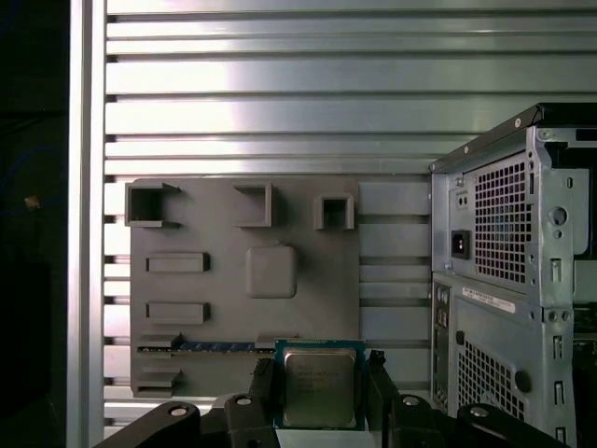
Q: How far from the camera would you say the grey moulded plastic fixture at (x=318, y=298) is, in centimeters? Format: JSON
A: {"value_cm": 35.0}
Q: Checking: how far is pixel (x=374, y=343) from my camera right now, in centimeters? Format: JSON
A: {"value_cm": 35.3}
Q: Find the depth of pixel (x=446, y=320). I need it in centimeters. Format: JSON
A: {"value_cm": 31.1}
Q: If I drew a straight line from pixel (x=68, y=130) to the grey moulded plastic fixture at (x=318, y=298), how long would it be, in centimeters? Format: JSON
A: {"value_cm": 29.9}
Q: From this vantage point, how far off is pixel (x=20, y=259), in centimeters? Format: JSON
A: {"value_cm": 122.7}
Q: How far is pixel (x=188, y=21) from me, looking through this camera, in centimeters? Format: JSON
A: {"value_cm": 36.5}
Q: From this vantage point, how far off is pixel (x=576, y=209), in centimeters? Format: JSON
A: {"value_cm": 18.2}
Q: In this image, is pixel (x=68, y=130) over 20 cm away from the camera? Format: JSON
A: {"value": true}
